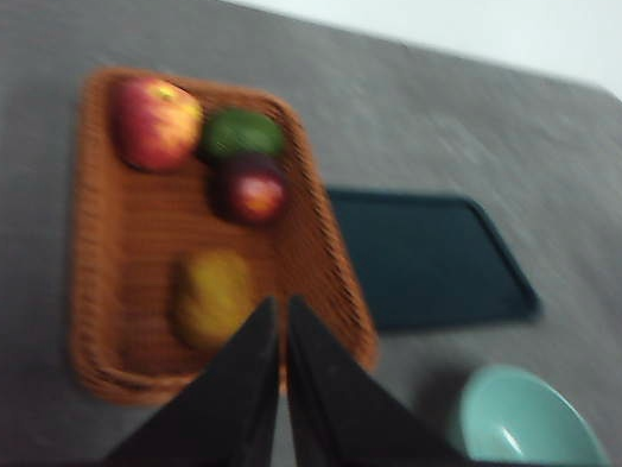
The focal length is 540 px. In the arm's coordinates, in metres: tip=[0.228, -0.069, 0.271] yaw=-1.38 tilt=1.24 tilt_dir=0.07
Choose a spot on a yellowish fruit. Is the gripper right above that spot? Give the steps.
Yellowish fruit: at (211, 296)
Spot straight below the gripper: below the picture
Offset right in the picture ≈ 0.017 m
Offset up in the picture ≈ 0.148 m
Picture right, in the arm's axes = (cos(yaw), sin(yaw)) = (cos(-1.38), sin(-1.38)) = (0.190, -0.982)
Picture up, in the arm's axes = (-sin(yaw), cos(yaw)) = (0.982, 0.190)
Move = offset right × picture right + offset up × picture up = 0.017 × (0.190, -0.982) + 0.148 × (0.982, 0.190) = (0.149, 0.011) m
New position = tip + move = (0.228, -0.069) + (0.149, 0.011) = (0.377, -0.058) m
Length of the move = √(0.149² + 0.011²) = 0.149 m
Lined up (within 0.02 m)? 0.149 ≥ 0.02, so no
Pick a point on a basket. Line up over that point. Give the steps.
Basket: at (108, 252)
Spot straight below the gripper: below the picture
Offset right in the picture ≈ -0.055 m
Offset up in the picture ≈ 0.179 m
Picture right, in the arm's axes = (cos(yaw), sin(yaw)) = (cos(-1.38), sin(-1.38)) = (0.190, -0.982)
Picture up, in the arm's axes = (-sin(yaw), cos(yaw)) = (0.982, 0.190)
Move = offset right × picture right + offset up × picture up = -0.055 × (0.190, -0.982) + 0.179 × (0.982, 0.190) = (0.165, 0.088) m
New position = tip + move = (0.228, -0.069) + (0.165, 0.088) = (0.393, 0.019) m
Length of the move = √(0.165² + 0.088²) = 0.187 m
Lined up already (within 0.02 m)? 0.187 ≥ 0.02, so no
